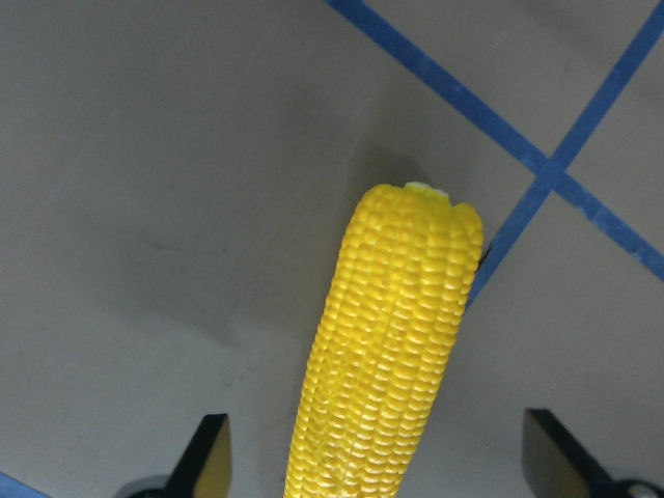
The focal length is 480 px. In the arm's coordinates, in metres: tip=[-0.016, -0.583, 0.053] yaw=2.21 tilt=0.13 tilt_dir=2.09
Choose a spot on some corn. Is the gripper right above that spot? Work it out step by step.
Corn: at (409, 254)
Spot straight below the gripper: (367, 413)
Offset right in the picture ≈ 0.014 m
Offset up in the picture ≈ 0.056 m
Picture right, in the arm's axes = (cos(yaw), sin(yaw)) = (cos(2.21), sin(2.21)) = (-0.597, 0.803)
Picture up, in the arm's axes = (-sin(yaw), cos(yaw)) = (-0.803, -0.597)
Move = offset right * picture right + offset up * picture up = 0.014 * (-0.597, 0.803) + 0.056 * (-0.803, -0.597) = (-0.053, -0.022) m
New position = tip + move = (-0.016, -0.583) + (-0.053, -0.022) = (-0.069, -0.605) m
Distance to move = sqrt((-0.053)^2 + (-0.022)^2) = 0.057 m
Lined up (within 0.02 m)? 0.057 >= 0.02, so no
